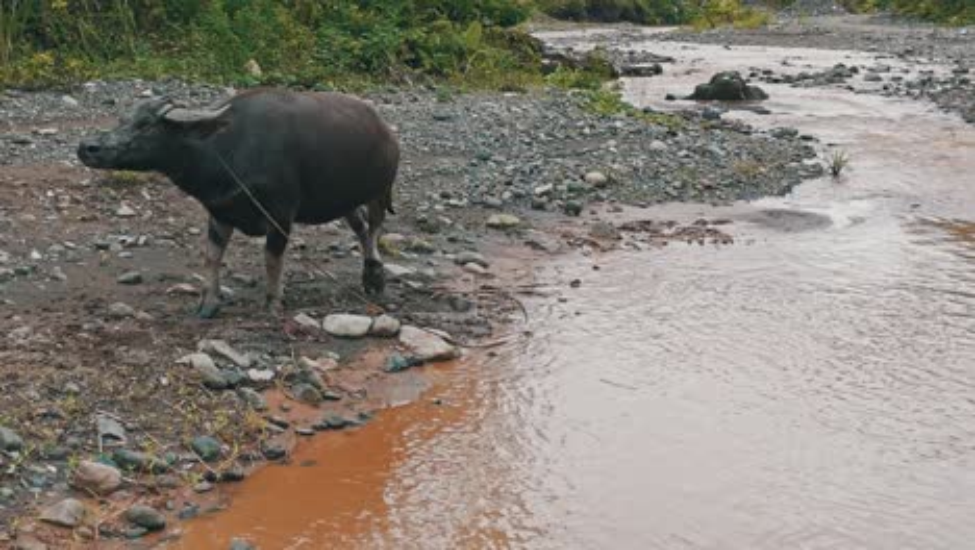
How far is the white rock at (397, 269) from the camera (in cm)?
911.3
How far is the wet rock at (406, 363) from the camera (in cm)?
734.0
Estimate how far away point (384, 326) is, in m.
7.709
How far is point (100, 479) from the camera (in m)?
5.371
